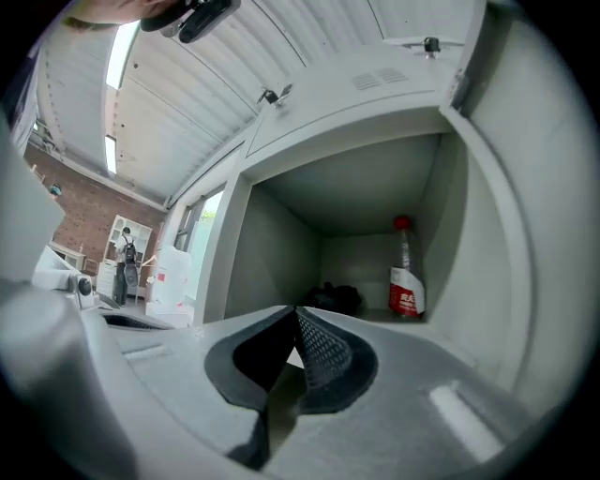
Of the spot at x=326, y=258 and the spot at x=373, y=199, the one with the larger depth is the spot at x=326, y=258.
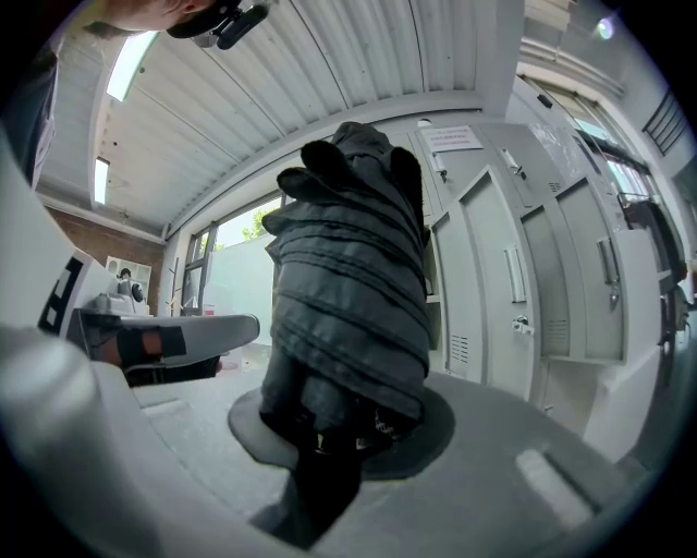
Of the spot at x=219, y=332 and the spot at x=488, y=373, the one with the larger depth is the spot at x=488, y=373.
